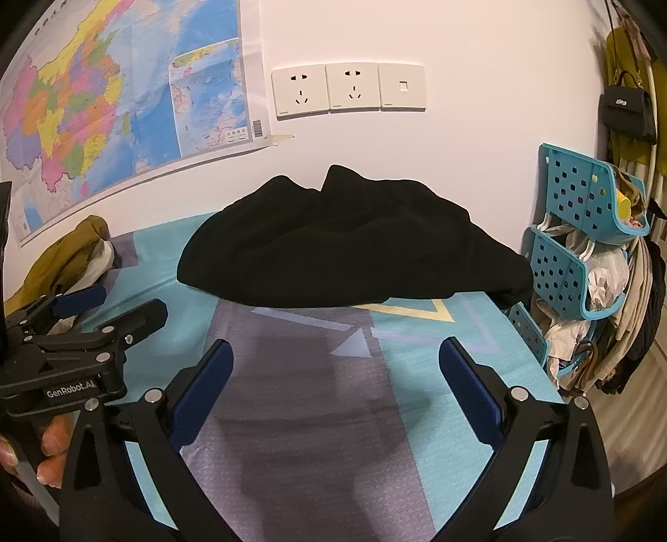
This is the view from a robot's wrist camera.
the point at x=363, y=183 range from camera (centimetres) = 37
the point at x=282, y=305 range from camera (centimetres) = 26
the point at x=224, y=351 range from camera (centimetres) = 10
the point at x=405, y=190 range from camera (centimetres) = 37
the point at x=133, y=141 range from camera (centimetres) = 32
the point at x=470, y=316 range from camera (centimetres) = 23
